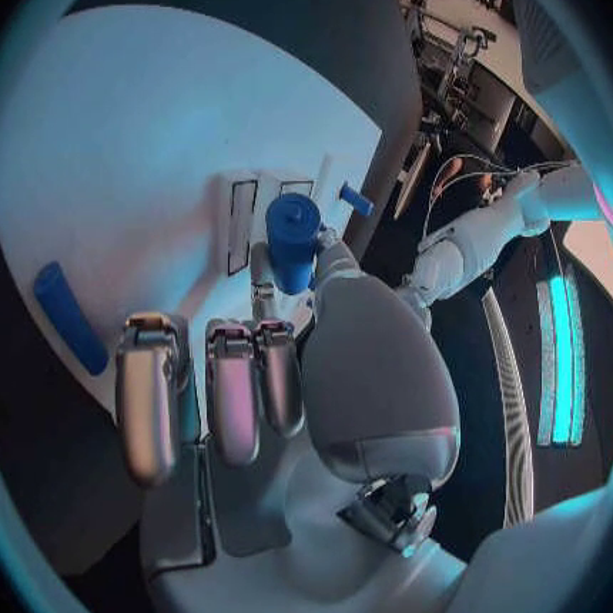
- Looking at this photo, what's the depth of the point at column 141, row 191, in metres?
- The point at column 141, row 191 sits about 0.061 metres away.
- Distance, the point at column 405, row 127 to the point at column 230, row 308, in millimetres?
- It comes to 495 millimetres.
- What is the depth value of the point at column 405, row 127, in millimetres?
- I'd estimate 345 millimetres.
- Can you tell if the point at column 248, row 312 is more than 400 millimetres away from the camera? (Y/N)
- N
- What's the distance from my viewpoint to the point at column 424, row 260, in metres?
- Its depth is about 0.342 metres.
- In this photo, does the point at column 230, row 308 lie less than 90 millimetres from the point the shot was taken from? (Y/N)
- N
